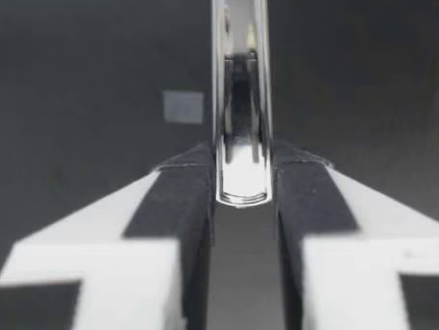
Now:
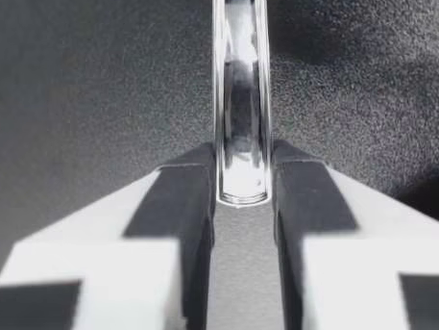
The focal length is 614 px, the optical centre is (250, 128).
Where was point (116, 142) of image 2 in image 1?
[339, 148]
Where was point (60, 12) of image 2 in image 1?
[322, 67]
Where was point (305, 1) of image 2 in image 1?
out of view
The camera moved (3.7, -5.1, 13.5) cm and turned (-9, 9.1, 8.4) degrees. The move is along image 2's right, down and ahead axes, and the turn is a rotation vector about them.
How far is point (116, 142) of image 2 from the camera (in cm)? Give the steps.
Same point in image 1: (339, 148)
Lens distortion: small
With the camera's turn undone = (339, 148) rotated by (9, -9.1, -8.4) degrees = (236, 45)
Parallax in x = 236 - 116 = 120 px
Pixels from centre = 236 - 250 = -14 px
Depth = (focal length · move right - pixels from centre · move ahead) / parallax = (614 · 3.7 - (-14) · 13.5) / 120 = (2271.8 - (-189)) / 120 = 2460.8 / 120 = 20.5 cm
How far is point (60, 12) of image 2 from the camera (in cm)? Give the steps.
Same point in image 1: (322, 67)
Lens distortion: small
With the camera's turn undone = (322, 67) rotated by (9, -9.1, -8.4) degrees = (208, -35)
Parallax in x = 208 - 60 = 148 px
Pixels from centre = 208 - 250 = -42 px
Depth = (focal length · move right - pixels from centre · move ahead) / parallax = (614 · 3.7 - (-42) · 13.5) / 148 = (2271.8 - (-567)) / 148 = 2838.8 / 148 = 19.2 cm
